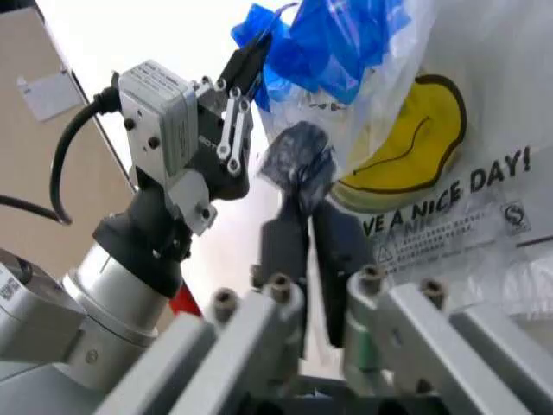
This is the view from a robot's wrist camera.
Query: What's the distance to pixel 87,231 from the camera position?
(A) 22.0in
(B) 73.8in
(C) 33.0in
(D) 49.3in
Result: (B) 73.8in
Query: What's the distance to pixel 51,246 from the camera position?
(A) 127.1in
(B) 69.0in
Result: (B) 69.0in
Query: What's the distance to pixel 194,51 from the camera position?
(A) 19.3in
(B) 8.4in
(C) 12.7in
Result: (A) 19.3in
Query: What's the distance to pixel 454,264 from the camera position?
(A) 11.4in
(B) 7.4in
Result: (A) 11.4in
